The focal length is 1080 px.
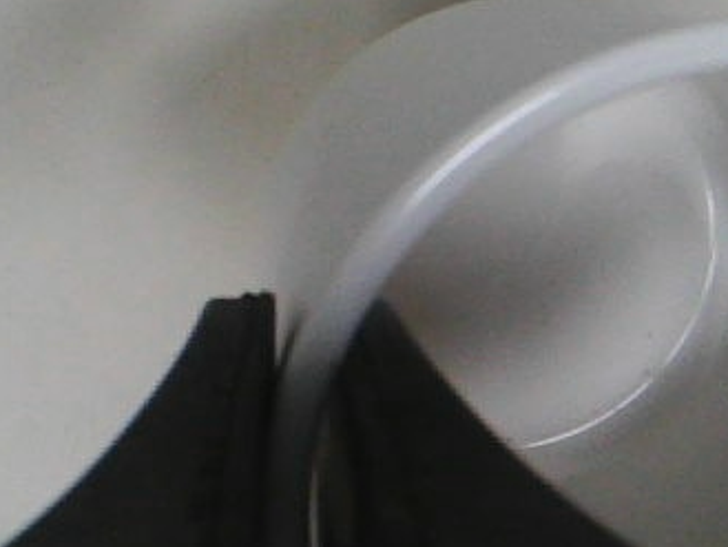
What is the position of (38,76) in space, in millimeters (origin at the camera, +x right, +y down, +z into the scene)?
(-64, -38, 207)

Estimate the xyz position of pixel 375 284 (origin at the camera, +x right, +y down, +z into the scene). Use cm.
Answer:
(0.1, 0.1, 9.8)

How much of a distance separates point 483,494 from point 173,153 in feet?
0.468

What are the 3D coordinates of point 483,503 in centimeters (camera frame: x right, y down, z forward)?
(0.8, 1.6, 8.0)

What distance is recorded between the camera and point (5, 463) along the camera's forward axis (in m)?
0.217

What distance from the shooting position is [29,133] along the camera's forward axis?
0.685 feet

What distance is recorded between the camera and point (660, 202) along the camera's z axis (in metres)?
0.187

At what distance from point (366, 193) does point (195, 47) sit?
0.120 meters

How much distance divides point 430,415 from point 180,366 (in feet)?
0.080

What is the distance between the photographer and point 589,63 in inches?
3.63

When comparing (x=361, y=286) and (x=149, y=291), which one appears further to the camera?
(x=149, y=291)

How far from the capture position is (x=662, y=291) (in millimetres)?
192

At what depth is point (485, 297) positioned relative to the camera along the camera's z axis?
19.3 cm

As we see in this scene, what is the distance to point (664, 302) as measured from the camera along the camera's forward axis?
19.3 centimetres

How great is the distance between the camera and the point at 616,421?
0.198 meters

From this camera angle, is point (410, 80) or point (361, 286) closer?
point (361, 286)

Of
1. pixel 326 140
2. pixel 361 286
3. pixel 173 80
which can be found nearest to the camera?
pixel 361 286

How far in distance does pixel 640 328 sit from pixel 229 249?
0.255ft

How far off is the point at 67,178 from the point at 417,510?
149 mm

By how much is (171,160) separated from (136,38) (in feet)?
0.082

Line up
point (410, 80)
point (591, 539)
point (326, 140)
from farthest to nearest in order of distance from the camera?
1. point (326, 140)
2. point (410, 80)
3. point (591, 539)

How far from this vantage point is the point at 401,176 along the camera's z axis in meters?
0.096

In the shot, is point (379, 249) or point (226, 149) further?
point (226, 149)
